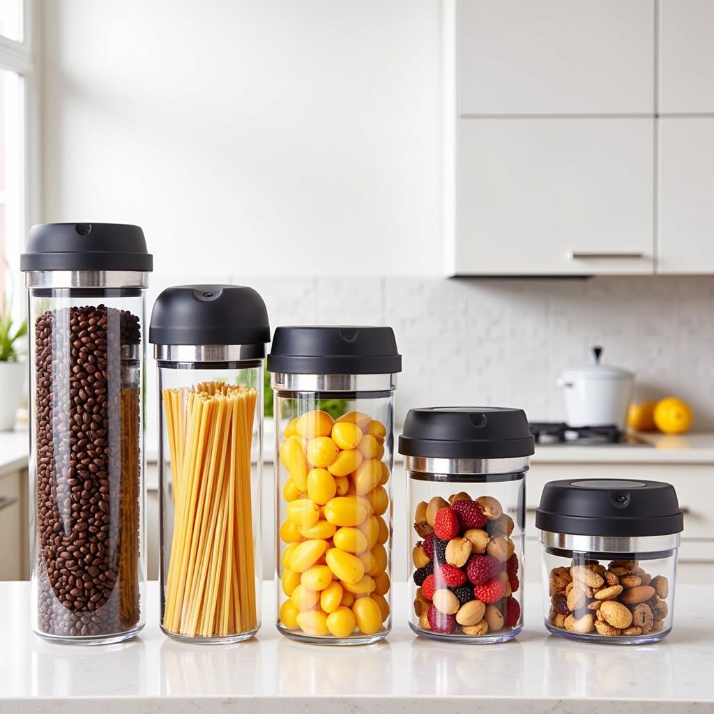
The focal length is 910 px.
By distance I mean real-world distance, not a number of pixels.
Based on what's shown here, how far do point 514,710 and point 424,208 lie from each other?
2.53 meters

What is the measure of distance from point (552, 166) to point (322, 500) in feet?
6.75

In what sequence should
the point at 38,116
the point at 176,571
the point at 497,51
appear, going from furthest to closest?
the point at 38,116
the point at 497,51
the point at 176,571

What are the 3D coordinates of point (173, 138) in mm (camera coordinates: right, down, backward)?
(-640, -762, -3182)

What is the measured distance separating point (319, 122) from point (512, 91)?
0.75 meters

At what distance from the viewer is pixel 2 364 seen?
298cm

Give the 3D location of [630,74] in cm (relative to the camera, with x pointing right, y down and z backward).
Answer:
(81, -83, -270)

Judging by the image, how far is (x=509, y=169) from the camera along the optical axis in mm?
2719

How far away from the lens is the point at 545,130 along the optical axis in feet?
8.90

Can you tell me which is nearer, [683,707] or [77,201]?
[683,707]

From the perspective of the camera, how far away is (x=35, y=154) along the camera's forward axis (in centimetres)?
315

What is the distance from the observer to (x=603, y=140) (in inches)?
107

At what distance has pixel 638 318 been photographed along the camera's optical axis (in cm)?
318

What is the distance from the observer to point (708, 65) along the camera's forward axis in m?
2.71

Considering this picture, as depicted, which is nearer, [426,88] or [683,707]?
[683,707]

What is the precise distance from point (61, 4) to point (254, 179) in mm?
916

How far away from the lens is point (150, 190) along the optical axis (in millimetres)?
3176

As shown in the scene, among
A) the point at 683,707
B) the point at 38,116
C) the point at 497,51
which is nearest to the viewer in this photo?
the point at 683,707

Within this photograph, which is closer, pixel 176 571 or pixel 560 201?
pixel 176 571

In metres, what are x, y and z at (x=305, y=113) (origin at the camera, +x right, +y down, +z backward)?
(-0.18, -0.84, -3.16)

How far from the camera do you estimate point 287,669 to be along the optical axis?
847 millimetres

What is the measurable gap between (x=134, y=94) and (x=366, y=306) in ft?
3.60

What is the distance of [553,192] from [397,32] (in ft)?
2.86
